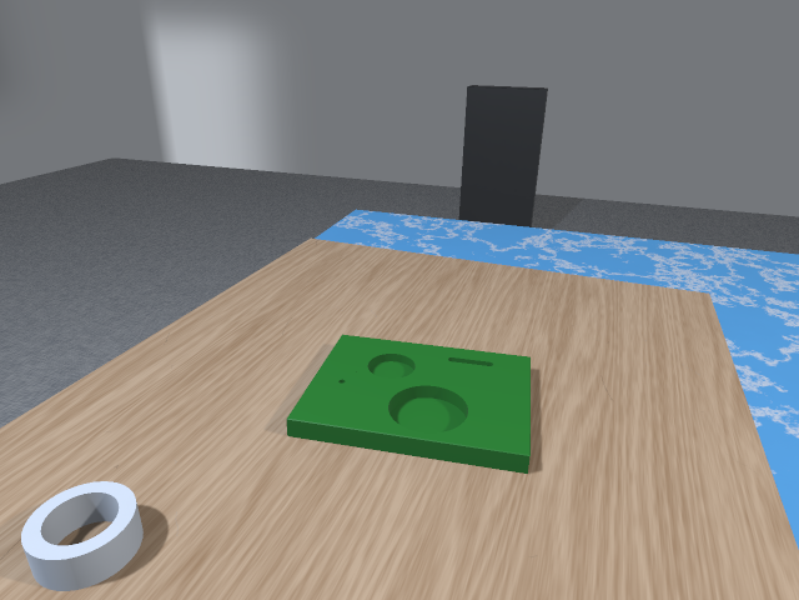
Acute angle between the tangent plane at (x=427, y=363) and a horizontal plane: 0°
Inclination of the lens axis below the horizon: 25°
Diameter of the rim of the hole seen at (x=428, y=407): 5 centimeters
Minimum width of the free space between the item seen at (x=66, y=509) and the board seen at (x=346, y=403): 9 centimeters
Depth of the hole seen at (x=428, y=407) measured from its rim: 1 centimeter
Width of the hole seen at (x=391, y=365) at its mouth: 3 centimeters
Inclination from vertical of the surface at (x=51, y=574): 0°
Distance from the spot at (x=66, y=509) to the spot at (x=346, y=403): 16 centimeters
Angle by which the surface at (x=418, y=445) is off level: 88°
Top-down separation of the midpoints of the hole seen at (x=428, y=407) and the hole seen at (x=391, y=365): 6 centimeters
